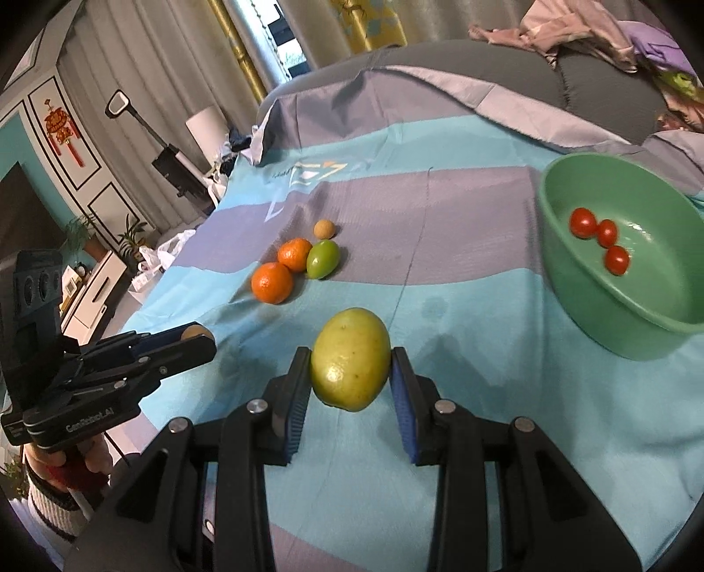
Operator: how far between the green fruit at x=322, y=259 and the striped cloth at x=461, y=308
Reply in plain English.
Robot: The segment joining the green fruit at x=322, y=259 and the striped cloth at x=461, y=308 has a length of 145 millimetres.
Operator: Taking depth into account, what's the distance between pixel x=341, y=100 and the yellow-green fruit at x=350, y=358? Reply in plain English.
Robot: From pixel x=341, y=100 to the yellow-green fruit at x=350, y=358 it is 573 millimetres.
Operator: Quick one: depth of the green bowl at x=572, y=272? Reply in plain English.
Robot: In this image, the depth of the green bowl at x=572, y=272 is roughly 132 millimetres.
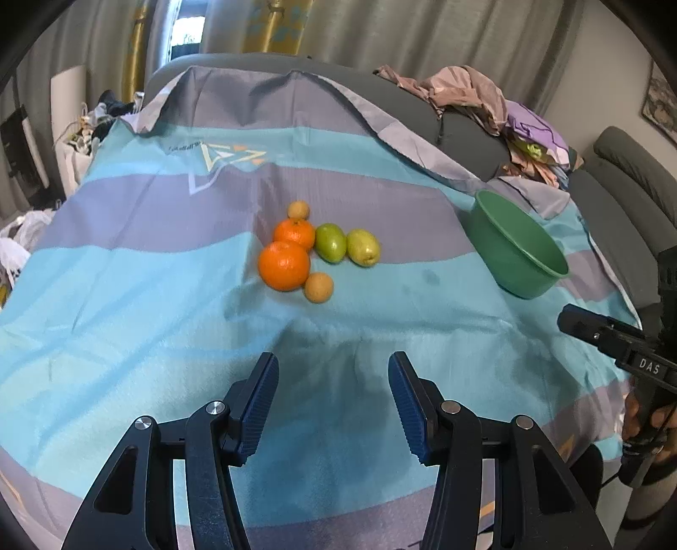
Operator: how far between pixel x=184, y=408 and pixel x=533, y=171
Reply in plain English.
Robot: The segment joining pixel x=184, y=408 and pixel x=533, y=171 has a length of 1009 millimetres.
Operator: Taking depth into account, what's the distance between the green bowl at x=518, y=250 and pixel x=550, y=342? Reply in plain English.
Robot: From the green bowl at x=518, y=250 to pixel x=550, y=342 it is 148 millimetres.
Operator: Quick one: depth of the green bowl at x=518, y=250? Reply in plain English.
Robot: In this image, the depth of the green bowl at x=518, y=250 is roughly 271 millimetres.
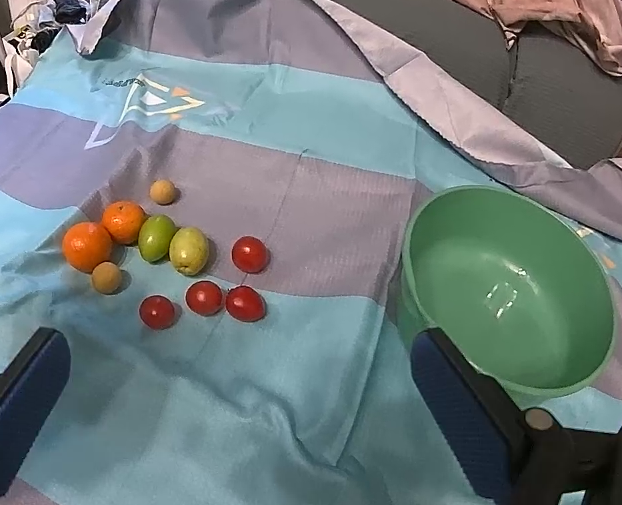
Operator: how far between pixel x=384, y=232 and the empty green bowl at x=507, y=287
Reply in plain English.
Robot: The segment joining pixel x=384, y=232 and the empty green bowl at x=507, y=287 has a length of 140 millimetres.
Operator: Taking depth into account, what's the distance between pixel x=148, y=163 and pixel x=481, y=284? Reply in plain English.
Robot: From pixel x=148, y=163 to pixel x=481, y=284 it is 365 millimetres.
Operator: Quick one: depth of pixel x=381, y=52? Reply in plain English.
Robot: In this image, the depth of pixel x=381, y=52 is roughly 543 millimetres.
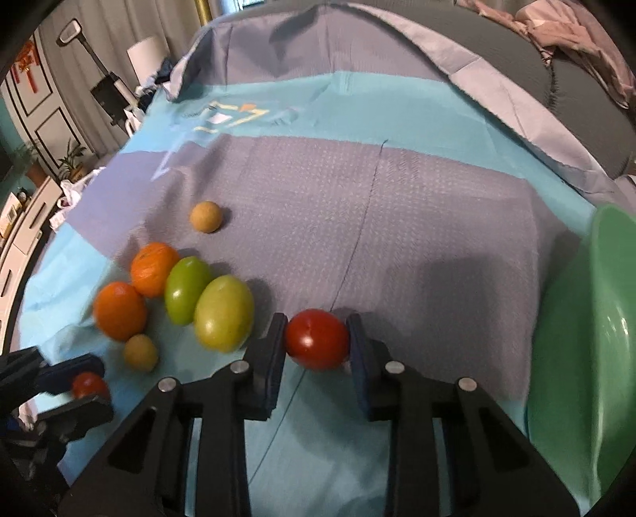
Operator: how far between pixel x=181, y=137 and the red tomato at x=317, y=343
Reply in plain English.
Robot: The segment joining pixel x=181, y=137 and the red tomato at x=317, y=343 has a length of 354 millimetres.
Operator: Taking depth into account, what's the distance between pixel x=359, y=87 and pixel x=197, y=82? Reply in plain English.
Robot: From pixel x=359, y=87 to pixel x=197, y=82 it is 363 millimetres.
Operator: Quick one: depth of pixel x=115, y=331? Reply in plain English.
Robot: In this image, the depth of pixel x=115, y=331 is roughly 119 millimetres.
